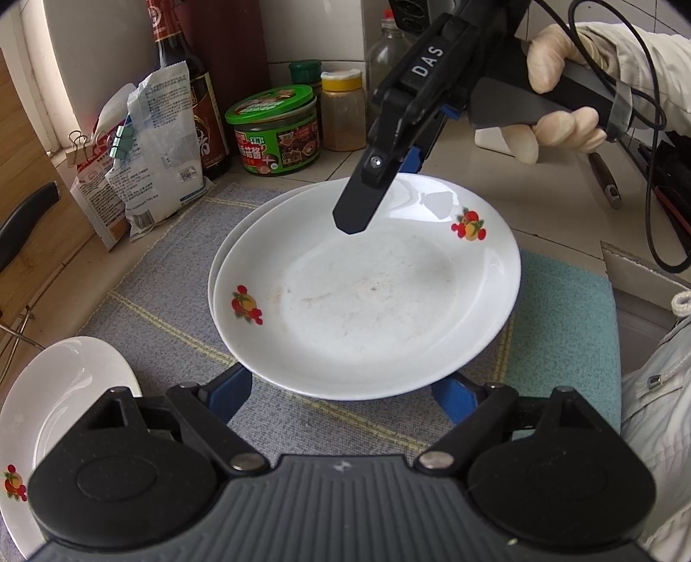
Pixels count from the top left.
The range from the camera to the surface at column 321, row 379 is 5.3 inches.
Between the surface at column 420, row 97 and the surface at column 336, row 428, the greater distance from the camera belongs to the surface at column 336, row 428.
Measured from the camera, the surface at column 607, row 284 is 8.1 inches away.
In this image, the depth of the surface at column 215, row 435 is roughly 2.7 inches.
As for the surface at column 112, row 301 and the surface at column 153, row 377, the farther away is the surface at column 112, row 301.
Measured in 3D, the distance from the surface at column 420, row 97 to the surface at column 321, row 379 is 4.8 inches.
